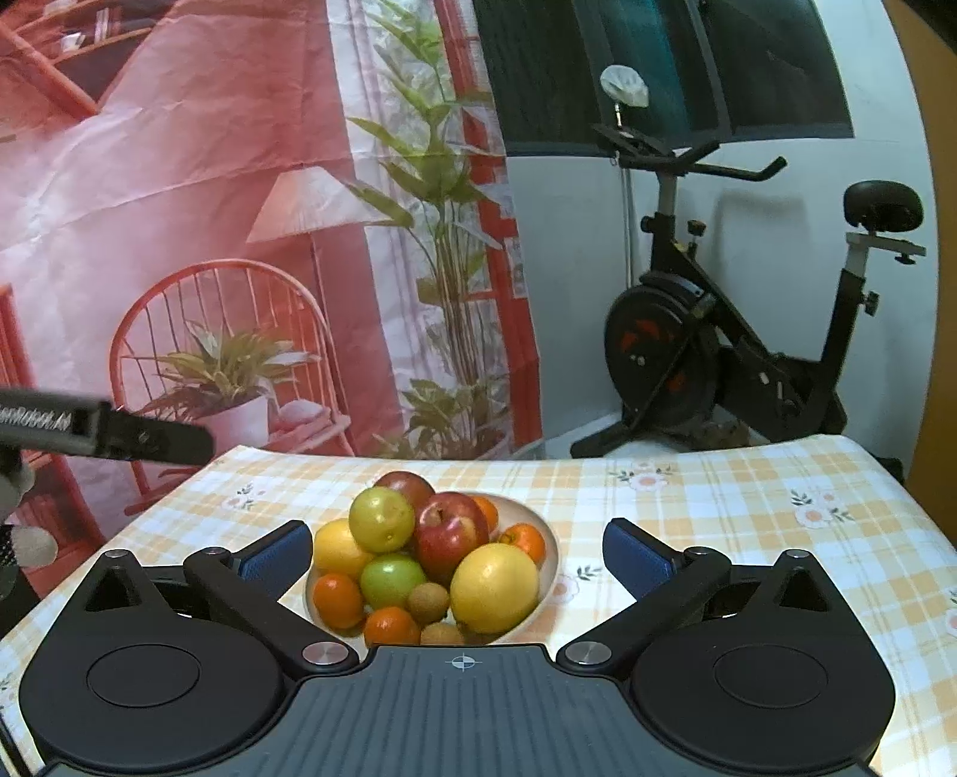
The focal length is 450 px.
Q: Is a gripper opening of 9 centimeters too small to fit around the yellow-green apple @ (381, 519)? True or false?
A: False.
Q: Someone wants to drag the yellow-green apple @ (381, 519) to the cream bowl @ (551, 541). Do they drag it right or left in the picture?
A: Right.
